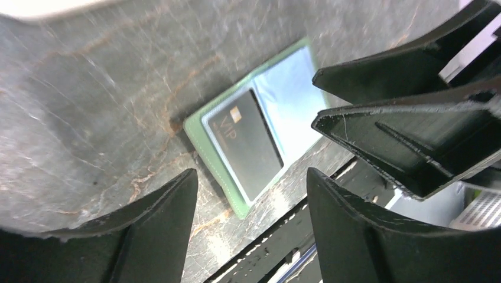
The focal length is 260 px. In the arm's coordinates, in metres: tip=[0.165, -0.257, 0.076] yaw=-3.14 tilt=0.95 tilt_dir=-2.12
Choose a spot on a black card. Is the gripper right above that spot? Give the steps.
Black card: pixel (237, 124)
Where the gripper would land: (204, 158)
Offset right in the picture ≈ 0.030 m
Offset up in the picture ≈ 0.026 m
Picture right, in the arm's axes = (cos(yaw), sin(yaw)) = (cos(-3.14), sin(-3.14)) = (-1.000, -0.002)
Picture up, in the arm's axes = (-sin(yaw), cos(yaw)) = (0.002, -1.000)
Move = offset right × picture right + offset up × picture up = 0.030 × (-1.000, -0.002) + 0.026 × (0.002, -1.000) = (-0.030, -0.026) m
New position = tip + move = (0.165, -0.257) + (-0.030, -0.026) = (0.135, -0.283) m
Length of the move = √((-0.030)² + (-0.026)²) = 0.040 m
Lined up (within 0.02 m)? 0.040 ≥ 0.02, so no
